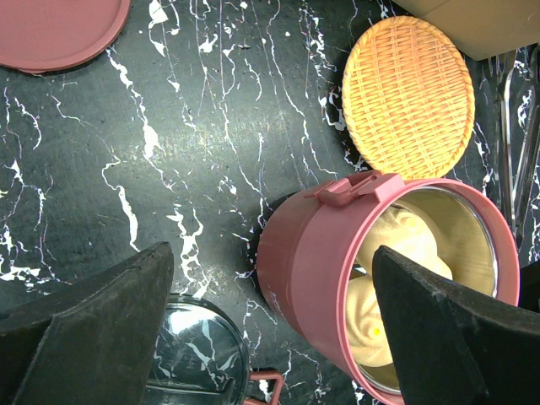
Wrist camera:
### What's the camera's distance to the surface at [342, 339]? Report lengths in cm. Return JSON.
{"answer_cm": 20.1}

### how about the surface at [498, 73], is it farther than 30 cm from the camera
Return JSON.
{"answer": true}

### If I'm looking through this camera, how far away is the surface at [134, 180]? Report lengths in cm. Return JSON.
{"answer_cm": 31.0}

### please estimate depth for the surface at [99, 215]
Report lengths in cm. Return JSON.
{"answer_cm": 30.1}

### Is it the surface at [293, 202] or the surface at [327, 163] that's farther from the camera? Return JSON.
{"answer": "surface at [327, 163]"}

